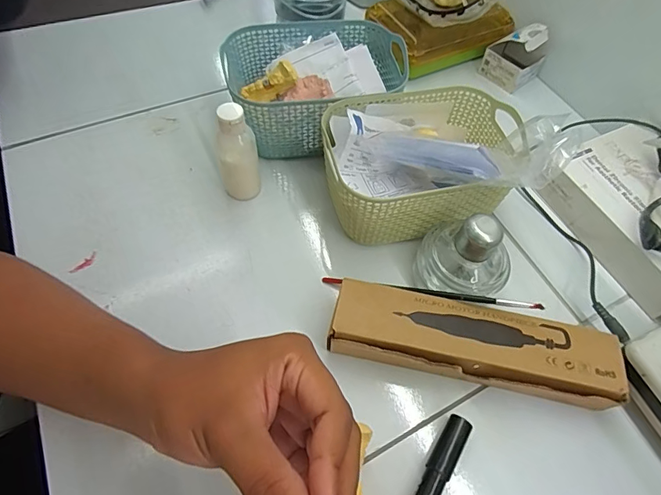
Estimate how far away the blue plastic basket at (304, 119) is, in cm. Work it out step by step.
Edge pixels: (222, 74), (409, 74)
True size ≈ 19.1 cm
Size in the image = 409 - 222 = 187 px
Focal length ≈ 430 px
Depth = focal length · true size / size in the image = 430 · 19.1 / 187 = 43.9 cm
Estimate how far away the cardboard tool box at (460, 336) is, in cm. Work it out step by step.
Edge pixels: (332, 313), (627, 378)
True size ≈ 22.6 cm
Size in the image = √((627 - 332)² + (378 - 313)²) = 302 px
Depth = focal length · true size / size in the image = 430 · 22.6 / 302 = 32.2 cm
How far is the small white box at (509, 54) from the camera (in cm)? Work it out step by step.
Edge pixels: (480, 74), (547, 27)
True size ≈ 10.1 cm
Size in the image = √((547 - 480)² + (74 - 27)²) = 82 px
Depth = focal length · true size / size in the image = 430 · 10.1 / 82 = 53.0 cm
